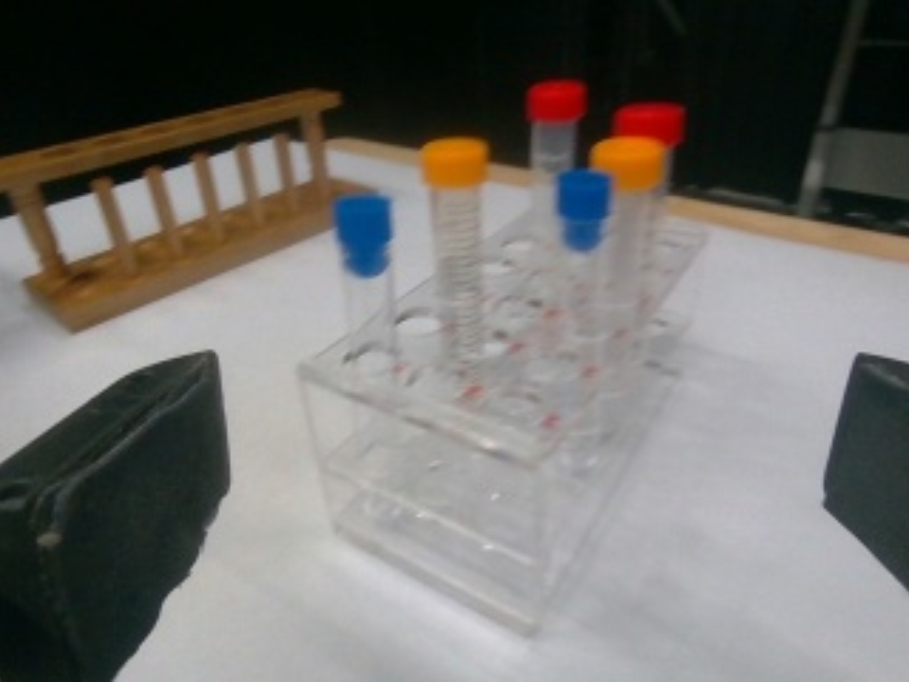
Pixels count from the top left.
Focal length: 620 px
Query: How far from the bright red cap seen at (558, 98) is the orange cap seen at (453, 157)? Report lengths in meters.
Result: about 0.071 meters
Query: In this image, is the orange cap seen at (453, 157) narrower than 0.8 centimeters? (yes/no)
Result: no
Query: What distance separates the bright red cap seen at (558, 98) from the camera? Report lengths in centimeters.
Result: about 23.3 centimeters
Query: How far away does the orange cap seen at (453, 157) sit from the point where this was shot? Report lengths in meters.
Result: about 0.187 meters
